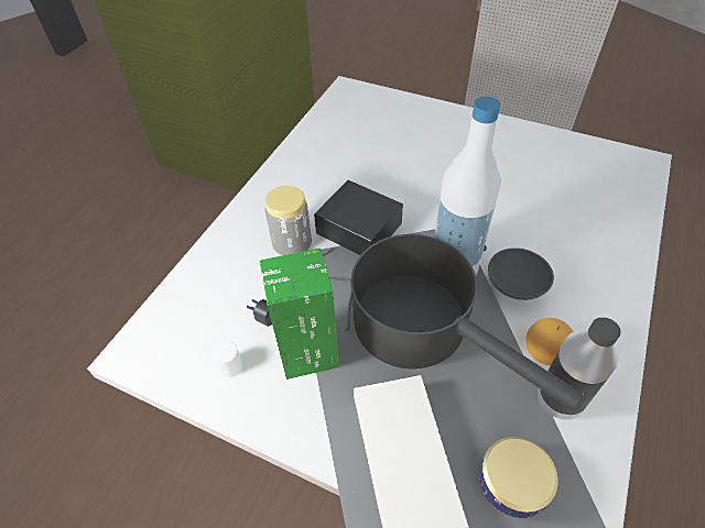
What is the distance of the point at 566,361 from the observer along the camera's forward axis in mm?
606

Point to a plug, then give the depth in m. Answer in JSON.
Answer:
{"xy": [261, 312], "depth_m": 0.758}

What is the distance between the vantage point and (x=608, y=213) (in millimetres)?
914

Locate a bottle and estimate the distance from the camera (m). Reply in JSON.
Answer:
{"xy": [584, 364], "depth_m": 0.589}

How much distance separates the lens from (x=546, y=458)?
61.7 centimetres

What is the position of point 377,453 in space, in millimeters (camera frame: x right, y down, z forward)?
(30, 226, 628)

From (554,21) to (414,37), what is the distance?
1.22 m

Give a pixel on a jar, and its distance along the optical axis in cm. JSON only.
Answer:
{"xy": [288, 220], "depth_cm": 79.8}

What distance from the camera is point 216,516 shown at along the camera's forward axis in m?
1.25

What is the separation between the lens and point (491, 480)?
60.3cm

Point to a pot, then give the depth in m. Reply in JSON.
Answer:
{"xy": [426, 301], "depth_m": 0.799}

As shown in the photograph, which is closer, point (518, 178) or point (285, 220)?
point (285, 220)

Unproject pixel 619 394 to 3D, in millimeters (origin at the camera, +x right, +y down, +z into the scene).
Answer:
(356, 174, 704)

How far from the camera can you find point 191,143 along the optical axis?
1880 mm

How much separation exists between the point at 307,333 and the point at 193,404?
196 mm

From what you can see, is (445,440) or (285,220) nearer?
(445,440)

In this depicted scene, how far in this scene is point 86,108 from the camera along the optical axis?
2329mm

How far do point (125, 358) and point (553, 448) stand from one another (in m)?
0.59

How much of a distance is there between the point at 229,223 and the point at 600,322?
60.8 cm

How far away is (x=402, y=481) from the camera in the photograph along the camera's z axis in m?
0.61

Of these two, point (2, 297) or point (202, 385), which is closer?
point (202, 385)
